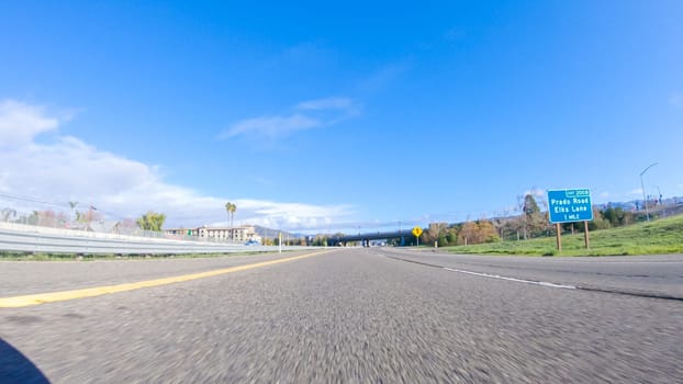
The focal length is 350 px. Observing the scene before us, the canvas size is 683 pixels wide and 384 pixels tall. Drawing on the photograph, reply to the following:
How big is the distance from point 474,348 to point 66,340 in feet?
6.02

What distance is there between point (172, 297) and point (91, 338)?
149cm

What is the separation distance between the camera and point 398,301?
9.53ft

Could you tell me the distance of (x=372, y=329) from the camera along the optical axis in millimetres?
1863

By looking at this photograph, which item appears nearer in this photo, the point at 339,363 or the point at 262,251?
the point at 339,363

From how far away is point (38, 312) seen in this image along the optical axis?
219cm

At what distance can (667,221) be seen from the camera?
51.4 meters

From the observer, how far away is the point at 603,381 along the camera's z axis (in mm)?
1063

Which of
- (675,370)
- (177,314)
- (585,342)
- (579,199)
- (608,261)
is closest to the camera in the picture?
(675,370)

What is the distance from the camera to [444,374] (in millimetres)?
1154

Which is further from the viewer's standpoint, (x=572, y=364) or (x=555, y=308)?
(x=555, y=308)

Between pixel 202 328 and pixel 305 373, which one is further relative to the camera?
pixel 202 328

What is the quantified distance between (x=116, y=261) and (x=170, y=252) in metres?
9.42

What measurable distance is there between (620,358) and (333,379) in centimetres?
106

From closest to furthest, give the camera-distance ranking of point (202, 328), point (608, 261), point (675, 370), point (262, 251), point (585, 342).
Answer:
point (675, 370), point (585, 342), point (202, 328), point (608, 261), point (262, 251)

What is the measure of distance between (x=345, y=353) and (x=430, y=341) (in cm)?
43

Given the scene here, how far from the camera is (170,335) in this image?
1.74m

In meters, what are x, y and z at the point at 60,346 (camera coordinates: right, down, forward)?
(-1.22, 0.67, 1.50)

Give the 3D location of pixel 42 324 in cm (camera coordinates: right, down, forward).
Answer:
(-163, 72, 188)

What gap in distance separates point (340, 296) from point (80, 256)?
13.1 metres

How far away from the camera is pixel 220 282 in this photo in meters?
4.61

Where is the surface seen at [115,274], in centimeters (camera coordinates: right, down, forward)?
(-369, 136, 565)

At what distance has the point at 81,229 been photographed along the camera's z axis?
21531 millimetres
